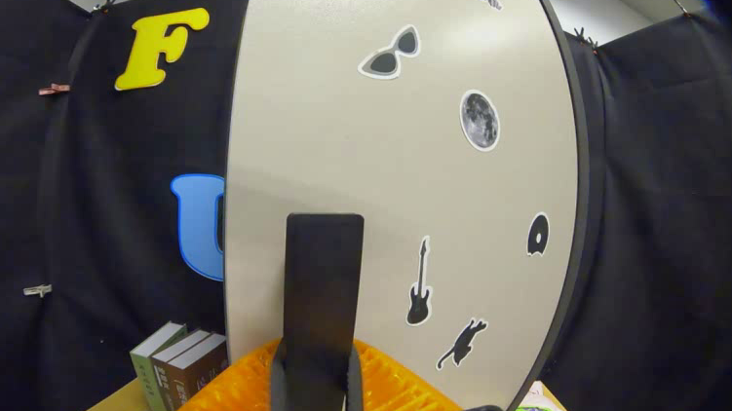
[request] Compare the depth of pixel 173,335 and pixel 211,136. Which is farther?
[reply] pixel 211,136
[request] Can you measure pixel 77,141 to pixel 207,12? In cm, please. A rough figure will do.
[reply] 54
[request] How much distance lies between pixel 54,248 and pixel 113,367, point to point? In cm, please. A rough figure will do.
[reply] 42
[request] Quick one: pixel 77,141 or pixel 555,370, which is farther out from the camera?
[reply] pixel 555,370
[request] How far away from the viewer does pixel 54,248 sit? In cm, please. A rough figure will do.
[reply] 53
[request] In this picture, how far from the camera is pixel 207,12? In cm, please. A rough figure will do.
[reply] 63
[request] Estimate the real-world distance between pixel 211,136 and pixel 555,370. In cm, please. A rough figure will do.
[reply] 135
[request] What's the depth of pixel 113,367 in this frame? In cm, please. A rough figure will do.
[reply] 56
